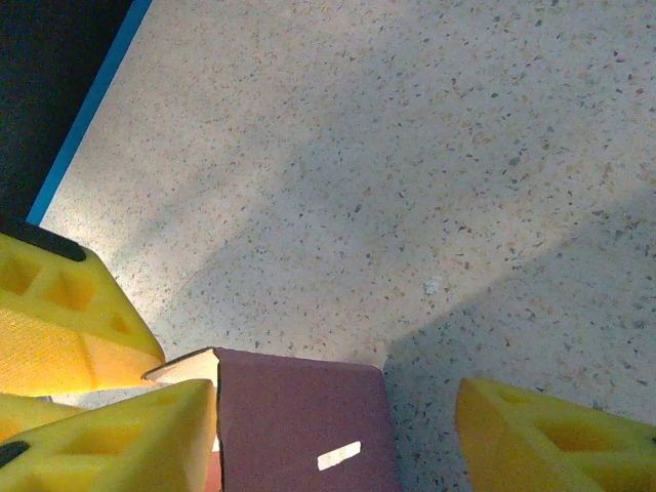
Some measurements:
| the small white label at pixel (x=346, y=451) in-plane end effector correction | Right by 5 mm and down by 57 mm |
| the box at pixel (x=303, y=424) alignment move from the gripper axis | Left by 9 mm and down by 31 mm |
